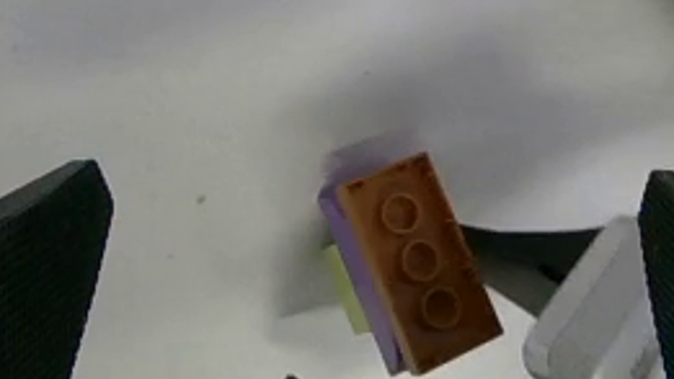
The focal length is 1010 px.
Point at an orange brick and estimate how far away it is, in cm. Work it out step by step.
Location: (398, 210)
Edges: (382, 171), (458, 354)
Size in pixels = √((458 − 382)² + (354 − 171)²) = 198 px
Physical size ≈ 6.0 cm
Distance from the camera = focal length × physical size / size in pixels = 1010 × 6.0 / 198 = 30.6 cm
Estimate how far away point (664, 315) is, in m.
0.134
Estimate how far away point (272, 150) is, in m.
0.320
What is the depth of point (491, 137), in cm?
37.6
